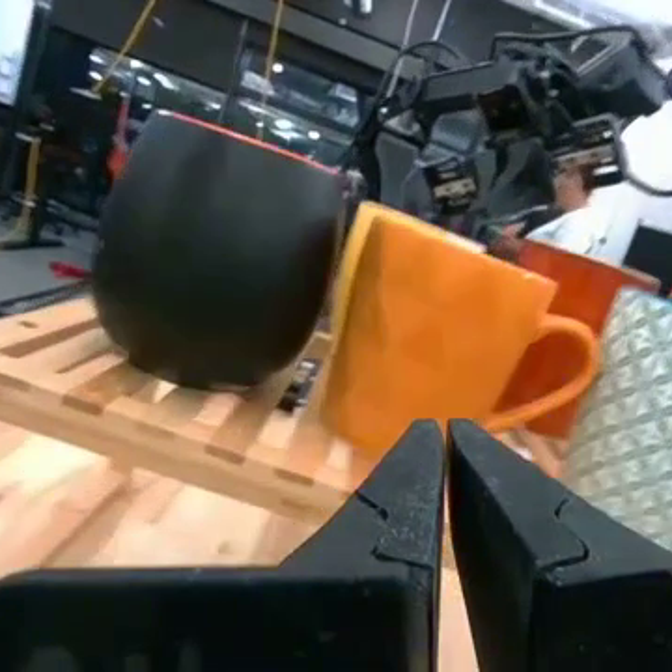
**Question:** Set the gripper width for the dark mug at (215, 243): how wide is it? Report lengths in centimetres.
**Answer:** Around 10.0 centimetres, I'd say.

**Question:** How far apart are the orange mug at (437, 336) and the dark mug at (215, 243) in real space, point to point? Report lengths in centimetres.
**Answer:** Somewhere around 9.6 centimetres.

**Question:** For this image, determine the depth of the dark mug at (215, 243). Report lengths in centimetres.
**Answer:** Close to 23.8 centimetres.

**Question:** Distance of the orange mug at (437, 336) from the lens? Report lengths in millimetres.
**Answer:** 247 millimetres.

